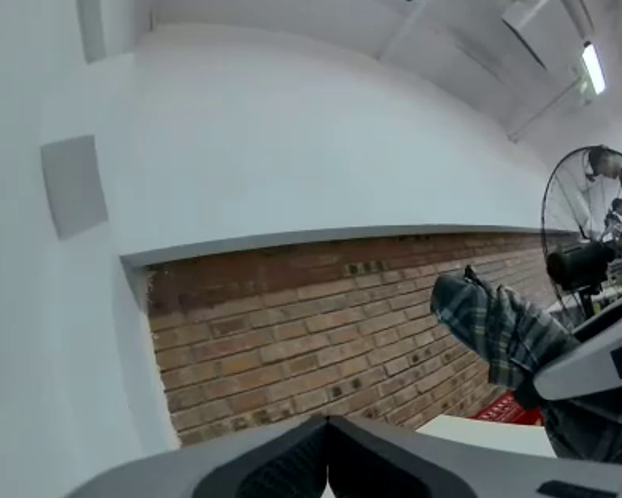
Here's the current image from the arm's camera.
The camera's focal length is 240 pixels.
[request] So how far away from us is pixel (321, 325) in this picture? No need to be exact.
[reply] 31 inches
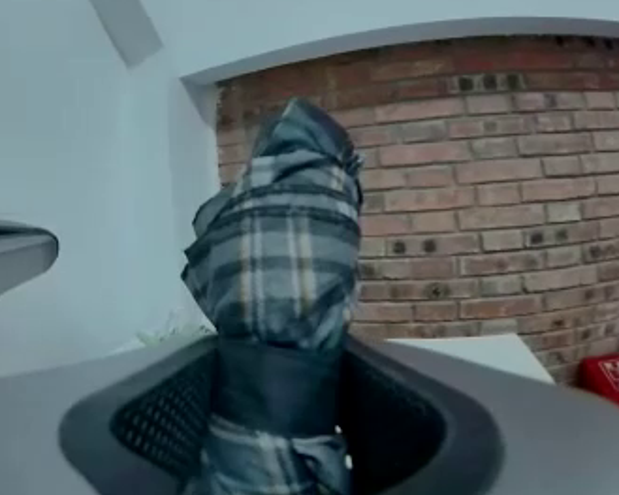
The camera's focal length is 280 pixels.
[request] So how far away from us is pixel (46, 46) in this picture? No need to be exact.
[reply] 15 inches
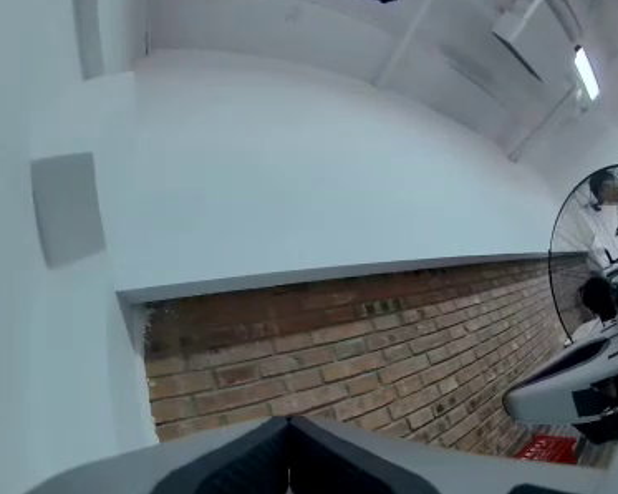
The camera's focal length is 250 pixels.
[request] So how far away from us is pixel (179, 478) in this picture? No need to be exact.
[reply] 2 inches
